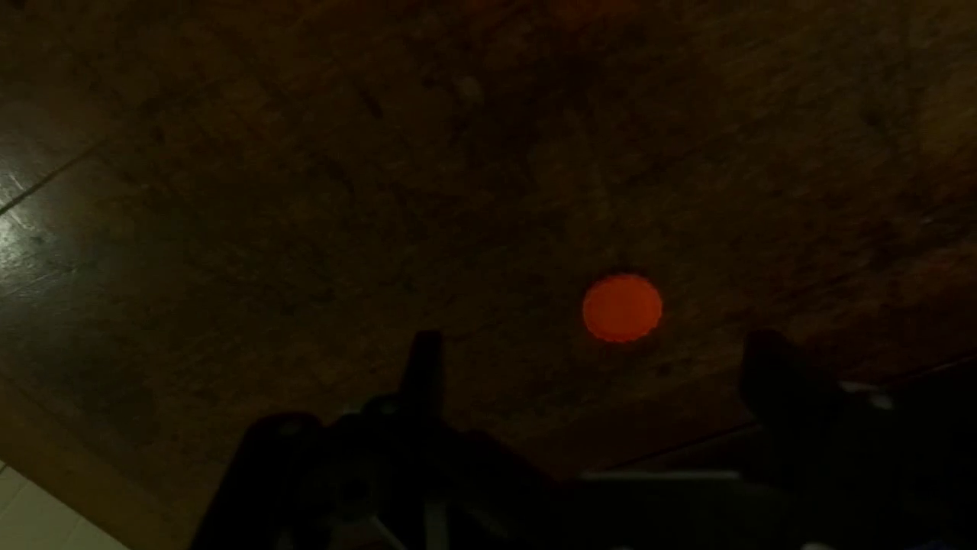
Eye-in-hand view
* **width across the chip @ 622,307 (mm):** 32
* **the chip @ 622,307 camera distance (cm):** 22.5
